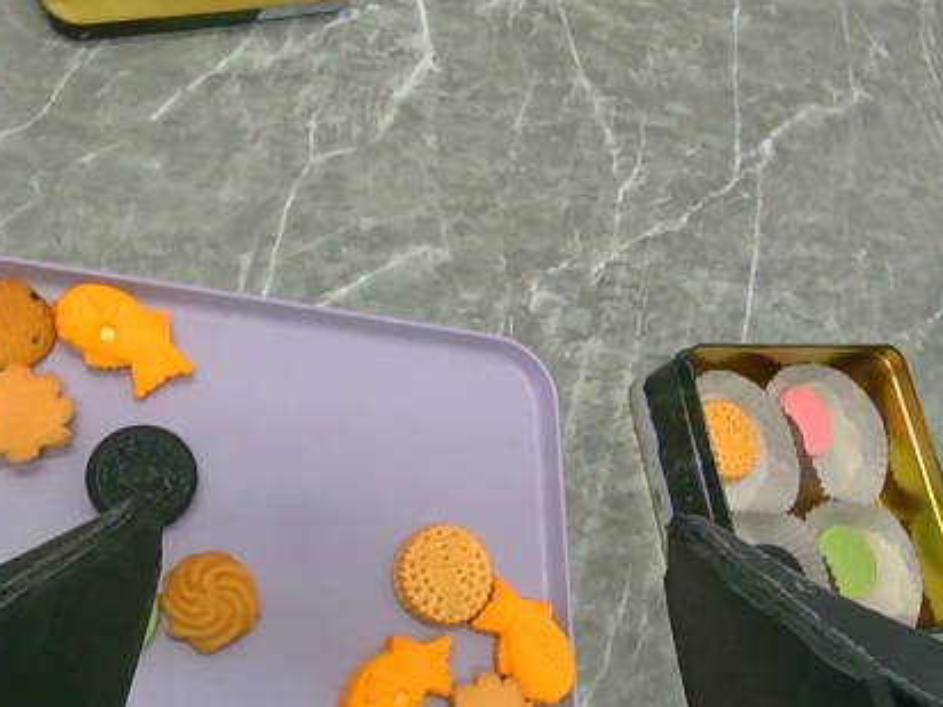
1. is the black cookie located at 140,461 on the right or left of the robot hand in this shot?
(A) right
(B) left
B
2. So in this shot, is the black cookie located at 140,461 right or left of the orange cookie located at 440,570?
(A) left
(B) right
A
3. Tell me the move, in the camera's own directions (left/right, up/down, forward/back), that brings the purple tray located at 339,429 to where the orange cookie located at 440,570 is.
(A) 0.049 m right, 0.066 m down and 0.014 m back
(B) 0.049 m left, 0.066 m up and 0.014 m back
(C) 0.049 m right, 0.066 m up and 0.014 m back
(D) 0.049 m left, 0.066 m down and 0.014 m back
A
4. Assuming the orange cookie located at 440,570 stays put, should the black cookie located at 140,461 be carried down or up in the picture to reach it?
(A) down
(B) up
A
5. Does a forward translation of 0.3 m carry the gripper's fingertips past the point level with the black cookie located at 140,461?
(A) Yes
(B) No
A
